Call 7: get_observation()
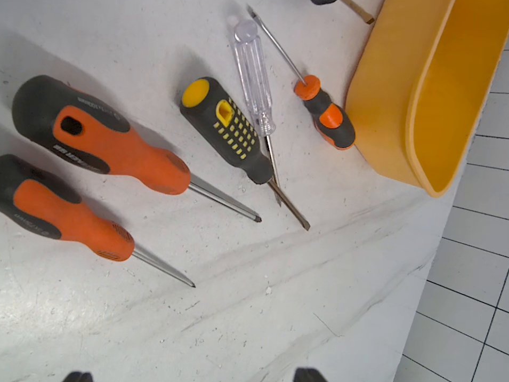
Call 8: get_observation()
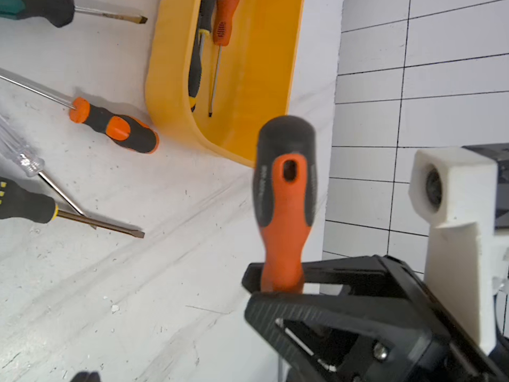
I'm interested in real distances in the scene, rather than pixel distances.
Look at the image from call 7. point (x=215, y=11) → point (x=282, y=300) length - 25.3 cm
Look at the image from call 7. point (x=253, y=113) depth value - 25.5 cm
